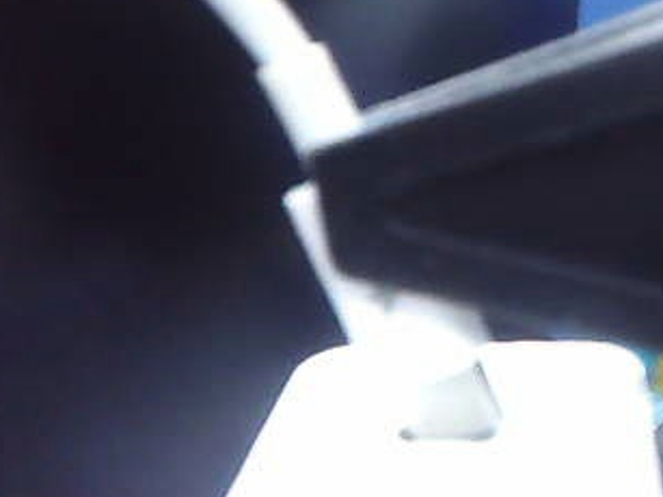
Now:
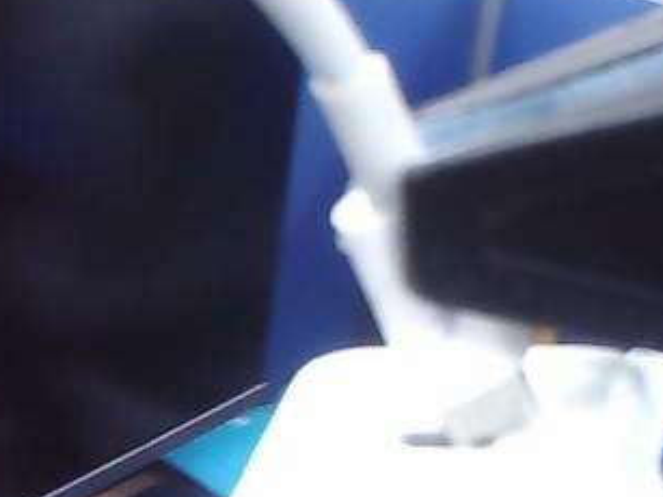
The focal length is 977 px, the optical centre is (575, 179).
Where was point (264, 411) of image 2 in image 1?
hidden
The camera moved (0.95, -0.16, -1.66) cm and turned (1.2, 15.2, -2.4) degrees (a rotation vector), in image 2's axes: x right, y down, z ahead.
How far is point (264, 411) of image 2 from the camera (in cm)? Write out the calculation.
Same point in image 1: hidden, so can't triangulate
Depth: about 81.0 cm
